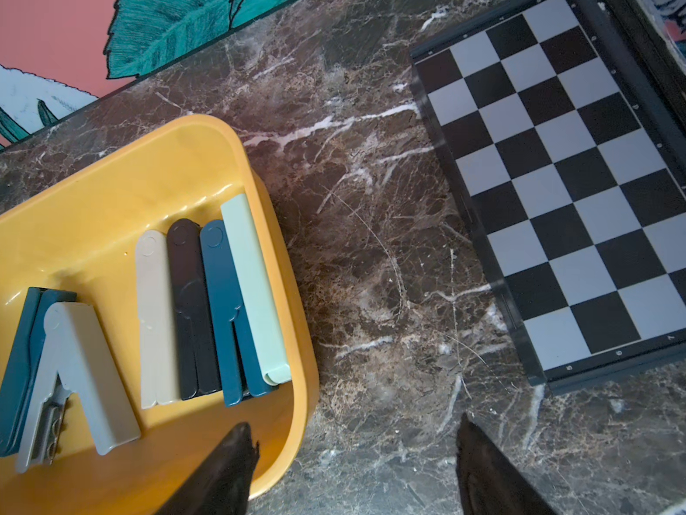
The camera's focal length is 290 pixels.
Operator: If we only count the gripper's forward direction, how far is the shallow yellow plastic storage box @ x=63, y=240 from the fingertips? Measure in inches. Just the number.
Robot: 7.9
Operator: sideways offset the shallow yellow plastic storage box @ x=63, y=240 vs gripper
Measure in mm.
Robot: 281 left
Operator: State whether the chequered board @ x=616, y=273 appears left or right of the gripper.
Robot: right
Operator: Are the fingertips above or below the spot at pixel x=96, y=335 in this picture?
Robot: below
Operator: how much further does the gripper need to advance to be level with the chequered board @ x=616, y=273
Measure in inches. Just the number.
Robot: 3.7
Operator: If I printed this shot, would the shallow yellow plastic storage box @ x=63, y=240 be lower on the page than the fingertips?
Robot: no
